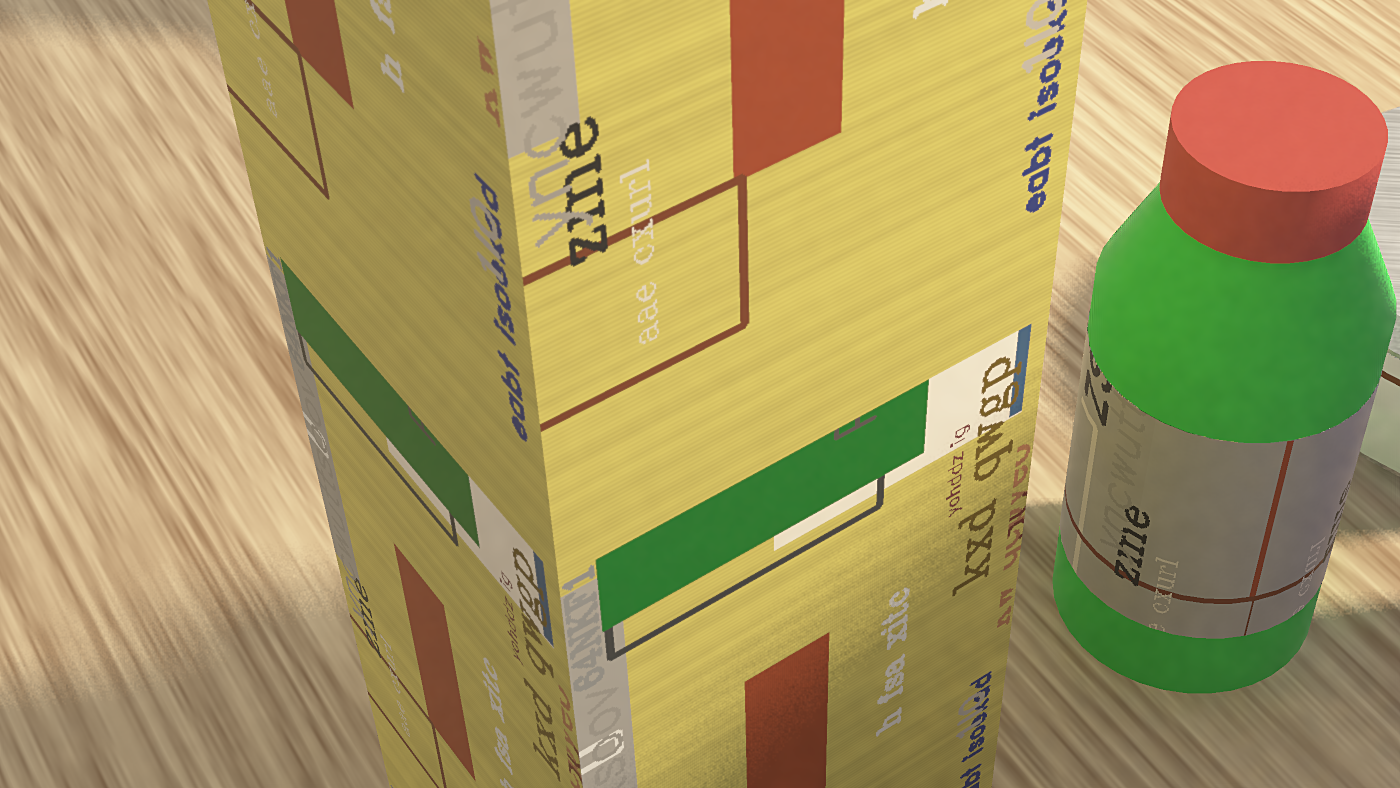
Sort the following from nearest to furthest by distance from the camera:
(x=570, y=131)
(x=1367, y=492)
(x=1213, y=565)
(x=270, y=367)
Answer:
1. (x=570, y=131)
2. (x=1213, y=565)
3. (x=1367, y=492)
4. (x=270, y=367)

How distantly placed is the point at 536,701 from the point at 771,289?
2.46 inches

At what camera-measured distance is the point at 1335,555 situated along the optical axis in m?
0.374

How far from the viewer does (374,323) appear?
0.754 feet

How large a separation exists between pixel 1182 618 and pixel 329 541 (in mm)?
152

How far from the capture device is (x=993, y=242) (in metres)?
0.225

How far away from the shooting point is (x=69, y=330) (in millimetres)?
425

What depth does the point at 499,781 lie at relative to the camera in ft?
0.894

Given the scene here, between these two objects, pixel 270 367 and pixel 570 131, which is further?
pixel 270 367

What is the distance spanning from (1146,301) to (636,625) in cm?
11.5

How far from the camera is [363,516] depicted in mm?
272

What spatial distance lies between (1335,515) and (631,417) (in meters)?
0.168

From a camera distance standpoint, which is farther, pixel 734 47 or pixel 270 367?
pixel 270 367

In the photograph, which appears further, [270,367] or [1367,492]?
[270,367]

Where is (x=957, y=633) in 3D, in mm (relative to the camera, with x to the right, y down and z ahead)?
(33, 31, 272)

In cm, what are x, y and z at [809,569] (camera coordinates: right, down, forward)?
(1.3, 2.0, 24.2)

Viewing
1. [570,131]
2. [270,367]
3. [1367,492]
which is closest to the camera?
[570,131]

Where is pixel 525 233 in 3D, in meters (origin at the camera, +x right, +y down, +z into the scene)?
(-0.015, -0.014, 0.182)

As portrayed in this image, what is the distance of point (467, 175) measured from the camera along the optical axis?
18.5cm

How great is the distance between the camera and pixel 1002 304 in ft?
0.765

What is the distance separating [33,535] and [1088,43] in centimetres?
25.7

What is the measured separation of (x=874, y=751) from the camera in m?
0.278

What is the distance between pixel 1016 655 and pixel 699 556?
0.481 ft
